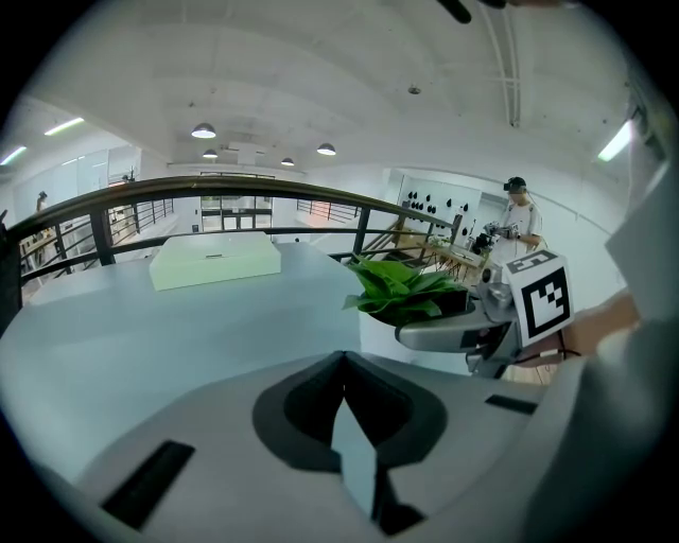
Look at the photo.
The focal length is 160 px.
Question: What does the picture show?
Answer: A fisheye view of a bright white room shows a gripper in front of a pale table with a light-coloured box, a green plant held near another gripper with a marker, and a person standing in the background.

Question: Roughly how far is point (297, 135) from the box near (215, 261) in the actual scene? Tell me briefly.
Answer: Roughly 6.31 meters in a straight line.

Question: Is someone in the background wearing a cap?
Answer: Yes, the person on the right is wearing a dark cap.

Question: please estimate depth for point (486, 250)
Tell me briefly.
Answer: Its depth is about 3.84 meters.

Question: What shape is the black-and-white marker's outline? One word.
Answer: Square

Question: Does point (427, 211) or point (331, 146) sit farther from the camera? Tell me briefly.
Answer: Point (427, 211), I'd say.

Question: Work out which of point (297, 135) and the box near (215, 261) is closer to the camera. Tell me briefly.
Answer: The box near (215, 261) sits closer.

